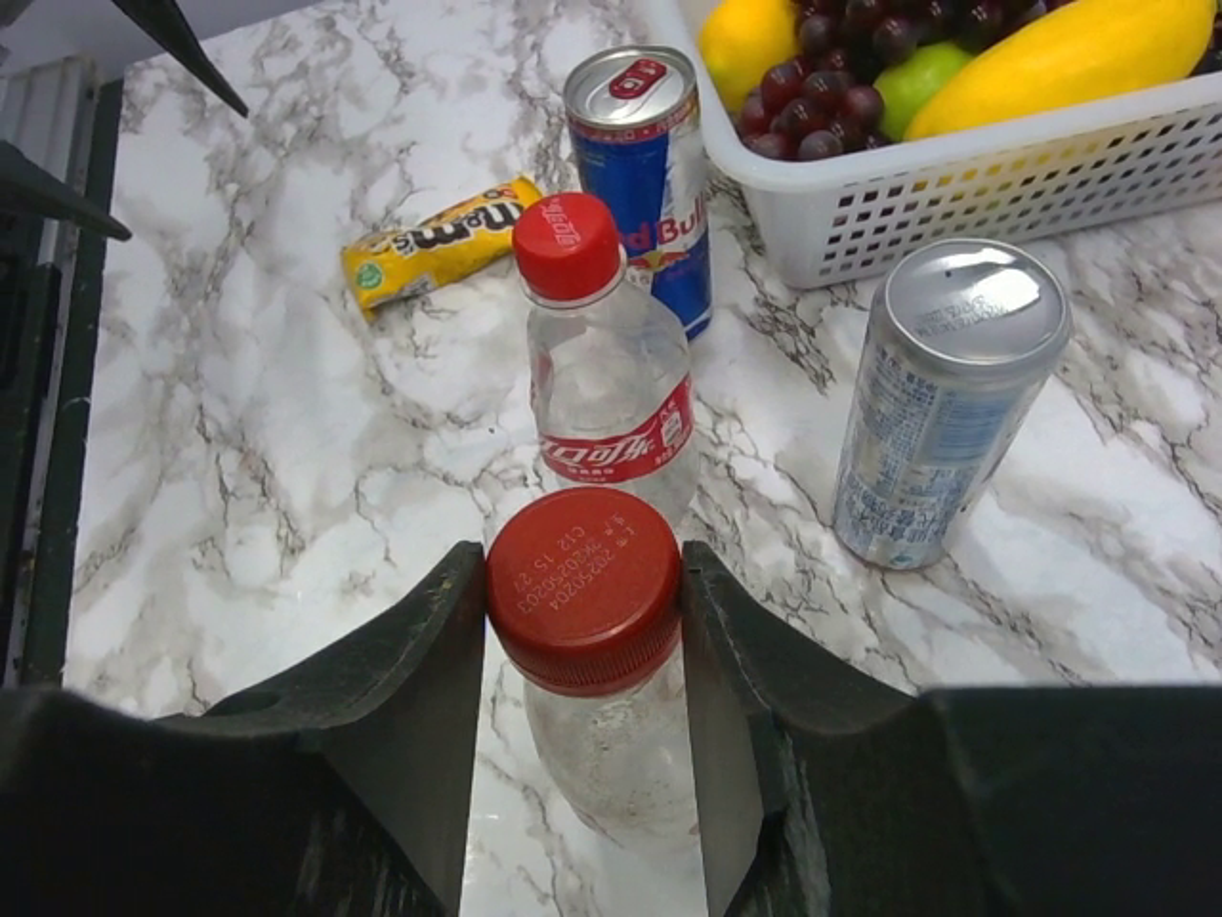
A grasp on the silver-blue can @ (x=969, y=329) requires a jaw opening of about 5 centimetres.
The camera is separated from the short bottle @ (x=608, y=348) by 23 centimetres.
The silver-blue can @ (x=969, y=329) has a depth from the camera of 20 centimetres.
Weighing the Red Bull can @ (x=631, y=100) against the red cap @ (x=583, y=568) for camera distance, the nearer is the red cap.
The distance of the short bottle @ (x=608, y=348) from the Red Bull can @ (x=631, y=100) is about 11 centimetres.
